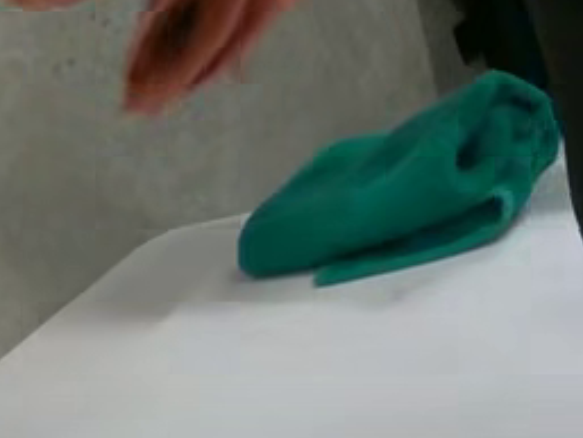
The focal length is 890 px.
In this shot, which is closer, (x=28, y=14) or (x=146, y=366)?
(x=146, y=366)

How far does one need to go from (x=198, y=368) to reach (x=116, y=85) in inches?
18.58

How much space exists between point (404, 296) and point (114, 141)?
0.477 metres

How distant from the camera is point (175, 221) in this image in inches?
40.14

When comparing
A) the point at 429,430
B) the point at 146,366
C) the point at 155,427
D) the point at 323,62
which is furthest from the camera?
the point at 323,62

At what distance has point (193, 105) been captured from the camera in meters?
1.084

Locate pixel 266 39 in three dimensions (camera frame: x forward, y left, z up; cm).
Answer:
(124.5, 3.7, 25.1)

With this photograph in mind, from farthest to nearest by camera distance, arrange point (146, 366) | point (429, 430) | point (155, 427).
1. point (146, 366)
2. point (155, 427)
3. point (429, 430)

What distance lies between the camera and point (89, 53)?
37.11 inches

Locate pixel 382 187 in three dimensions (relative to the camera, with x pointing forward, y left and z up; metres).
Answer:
(0.609, -0.059, 0.022)

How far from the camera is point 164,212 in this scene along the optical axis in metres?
1.003

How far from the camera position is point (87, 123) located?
0.922 m

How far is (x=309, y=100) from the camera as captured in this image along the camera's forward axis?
132.0 centimetres

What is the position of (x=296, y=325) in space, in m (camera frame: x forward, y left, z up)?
(0.596, -0.001, -0.070)

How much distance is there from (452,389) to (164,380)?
21.5 cm

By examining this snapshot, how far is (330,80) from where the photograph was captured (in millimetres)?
1378

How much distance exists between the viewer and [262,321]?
0.626 m

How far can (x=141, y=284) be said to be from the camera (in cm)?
81.1

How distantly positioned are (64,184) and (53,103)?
85 mm

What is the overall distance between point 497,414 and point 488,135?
0.254 metres

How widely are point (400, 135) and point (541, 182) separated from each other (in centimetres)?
10.4

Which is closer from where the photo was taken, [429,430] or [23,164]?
[429,430]

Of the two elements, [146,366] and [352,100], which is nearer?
[146,366]
